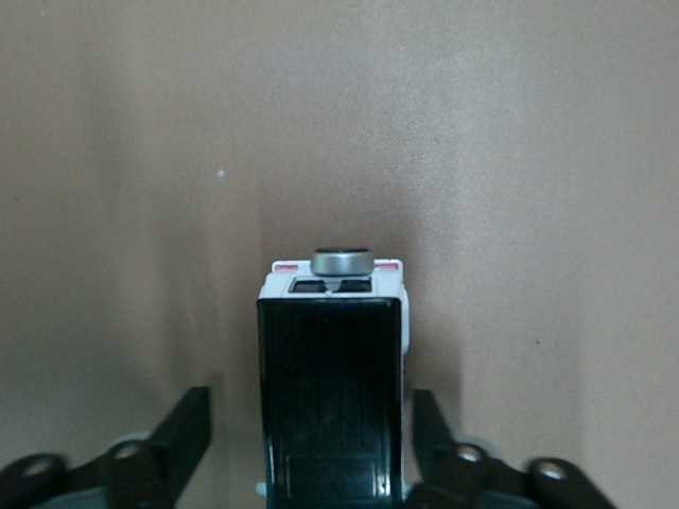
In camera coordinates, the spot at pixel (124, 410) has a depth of 18.0 cm.
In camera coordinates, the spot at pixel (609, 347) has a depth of 16.9 cm.
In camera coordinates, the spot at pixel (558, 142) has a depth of 16.0 cm.
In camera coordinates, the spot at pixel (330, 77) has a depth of 16.0 cm.
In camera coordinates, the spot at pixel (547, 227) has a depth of 16.4 cm.
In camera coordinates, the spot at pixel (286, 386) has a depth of 12.2 cm.
